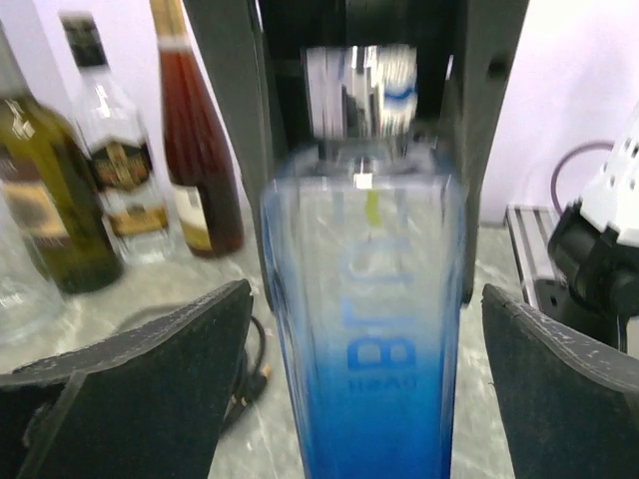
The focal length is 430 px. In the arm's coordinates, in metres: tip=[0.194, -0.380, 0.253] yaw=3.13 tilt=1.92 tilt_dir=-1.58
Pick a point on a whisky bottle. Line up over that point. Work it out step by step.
Whisky bottle: at (106, 115)
Going straight down, the gripper lands at: (365, 292)
Gap right in the picture ~ -0.291 m
Gap up in the picture ~ 0.335 m
Picture right, in the arm's axes = (cos(yaw), sin(yaw)) = (cos(3.13), sin(3.13)) = (-1.000, 0.012)
Picture up, in the arm's axes = (-sin(yaw), cos(yaw)) = (-0.012, -1.000)
Move = gap right * picture right + gap up * picture up = -0.291 * (-1.000, 0.012) + 0.335 * (-0.012, -1.000) = (0.287, -0.338) m
New position = tip + move = (0.194, -0.380) + (0.287, -0.338) = (0.481, -0.718) m
Length of the move = sqrt(0.287**2 + (-0.338)**2) = 0.443 m
Lined up before moving (within 0.02 m)? 0.443 >= 0.02, so no
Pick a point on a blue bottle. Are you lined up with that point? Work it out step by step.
Blue bottle: at (364, 197)
Going straight down, the gripper lands at: (365, 292)
Gap right in the picture ~ 0.001 m
Gap up in the picture ~ -0.012 m (measured in the arm's xy plane; from this camera angle, the point appears above the landing spot)
Picture right, in the arm's axes = (cos(yaw), sin(yaw)) = (cos(3.13), sin(3.13)) = (-1.000, 0.012)
Picture up, in the arm's axes = (-sin(yaw), cos(yaw)) = (-0.012, -1.000)
Move = gap right * picture right + gap up * picture up = 0.001 * (-1.000, 0.012) + (-0.012) * (-0.012, -1.000) = (-0.001, 0.012) m
New position = tip + move = (0.194, -0.380) + (-0.001, 0.012) = (0.193, -0.368) m
Length of the move = sqrt((-0.001)**2 + 0.012**2) = 0.012 m
Lined up (within 0.02 m)? 0.012 < 0.02, so yes
